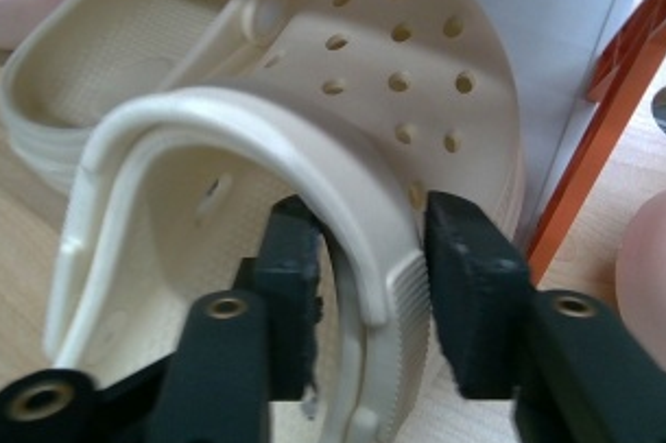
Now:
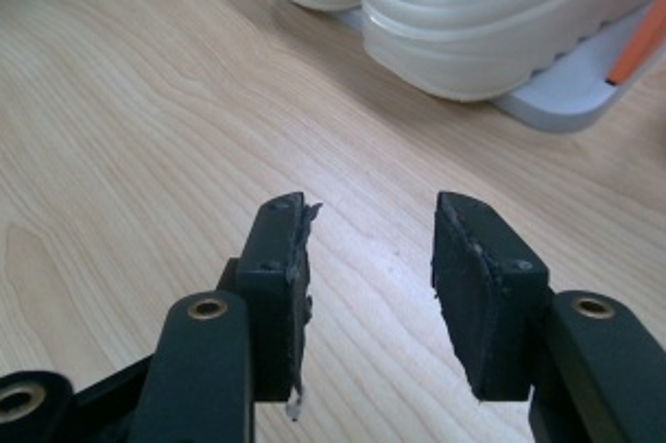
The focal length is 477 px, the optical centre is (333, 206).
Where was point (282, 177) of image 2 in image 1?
out of view
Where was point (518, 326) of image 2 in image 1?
on the gripper
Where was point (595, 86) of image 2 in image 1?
hidden
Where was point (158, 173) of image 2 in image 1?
out of view
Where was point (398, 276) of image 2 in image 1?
out of view
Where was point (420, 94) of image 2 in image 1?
hidden
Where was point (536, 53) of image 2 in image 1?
hidden
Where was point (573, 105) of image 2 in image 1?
hidden
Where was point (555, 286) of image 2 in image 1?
out of view
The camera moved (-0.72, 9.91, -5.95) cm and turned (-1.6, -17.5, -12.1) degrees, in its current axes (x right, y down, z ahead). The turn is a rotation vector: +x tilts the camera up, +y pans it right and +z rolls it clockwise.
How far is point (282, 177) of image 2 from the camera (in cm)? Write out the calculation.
In image 1: out of view, so can't triangulate
Depth by eye: about 23.5 cm
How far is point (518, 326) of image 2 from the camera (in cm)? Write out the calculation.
In image 1: it moves with the camera, so can't triangulate
Depth by eye: about 7.5 cm
